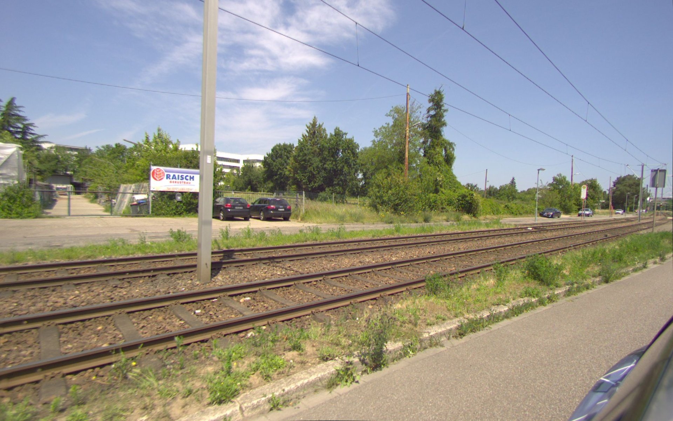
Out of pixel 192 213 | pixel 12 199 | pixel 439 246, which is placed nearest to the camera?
pixel 439 246

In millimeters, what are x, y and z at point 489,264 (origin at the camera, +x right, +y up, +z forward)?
(3857, -1368, 8527)

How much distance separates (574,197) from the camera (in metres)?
63.5

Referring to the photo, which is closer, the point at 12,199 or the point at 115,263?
the point at 115,263

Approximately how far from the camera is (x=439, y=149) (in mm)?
48576

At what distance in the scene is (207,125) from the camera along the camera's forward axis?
6233mm

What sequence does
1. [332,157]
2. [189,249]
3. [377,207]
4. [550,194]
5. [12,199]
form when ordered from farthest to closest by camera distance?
1. [332,157]
2. [550,194]
3. [377,207]
4. [12,199]
5. [189,249]

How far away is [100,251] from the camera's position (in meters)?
8.48

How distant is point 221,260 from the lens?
7.61m

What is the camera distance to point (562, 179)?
63925 millimetres

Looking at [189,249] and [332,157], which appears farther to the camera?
[332,157]

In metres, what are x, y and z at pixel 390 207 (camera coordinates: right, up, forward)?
(4.68, -0.12, 27.86)

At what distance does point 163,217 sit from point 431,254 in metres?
17.0

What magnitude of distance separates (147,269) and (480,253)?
9.42 metres

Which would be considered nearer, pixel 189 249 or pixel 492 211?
pixel 189 249

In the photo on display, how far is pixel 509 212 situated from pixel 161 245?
42.8 meters

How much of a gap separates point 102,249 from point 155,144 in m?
29.7

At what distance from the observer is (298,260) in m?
8.76

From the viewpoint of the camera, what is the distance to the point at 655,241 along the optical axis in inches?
480

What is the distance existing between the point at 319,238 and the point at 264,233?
10.1 ft

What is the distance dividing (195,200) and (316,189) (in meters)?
47.5

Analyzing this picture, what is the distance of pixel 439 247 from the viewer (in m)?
12.0

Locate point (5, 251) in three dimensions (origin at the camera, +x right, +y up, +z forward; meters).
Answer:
(-8.25, -1.08, 8.80)
